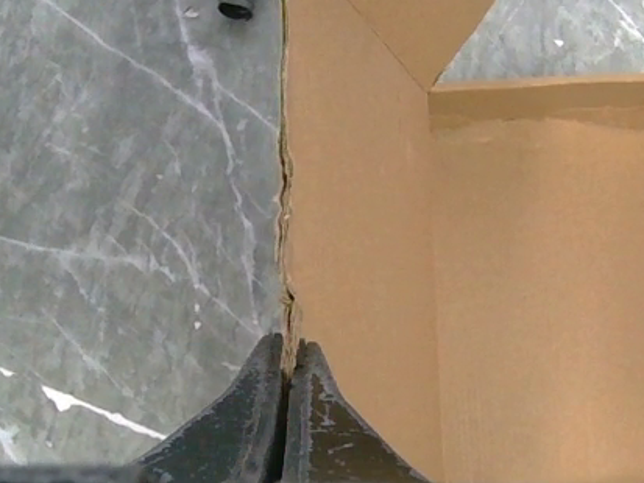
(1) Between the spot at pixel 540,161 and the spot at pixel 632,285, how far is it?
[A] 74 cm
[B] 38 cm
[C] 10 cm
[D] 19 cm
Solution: C
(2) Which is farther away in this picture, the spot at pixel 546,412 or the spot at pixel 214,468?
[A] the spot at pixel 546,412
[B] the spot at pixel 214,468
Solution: A
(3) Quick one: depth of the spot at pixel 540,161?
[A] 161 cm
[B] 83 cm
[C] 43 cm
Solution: C
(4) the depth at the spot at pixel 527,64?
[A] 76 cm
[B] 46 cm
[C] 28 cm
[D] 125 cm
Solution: B
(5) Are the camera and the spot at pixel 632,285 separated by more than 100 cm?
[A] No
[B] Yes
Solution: A
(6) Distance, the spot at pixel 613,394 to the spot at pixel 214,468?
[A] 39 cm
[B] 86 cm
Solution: A
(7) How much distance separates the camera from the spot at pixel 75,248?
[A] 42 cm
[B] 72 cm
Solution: A
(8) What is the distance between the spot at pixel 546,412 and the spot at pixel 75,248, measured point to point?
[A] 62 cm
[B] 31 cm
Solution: B
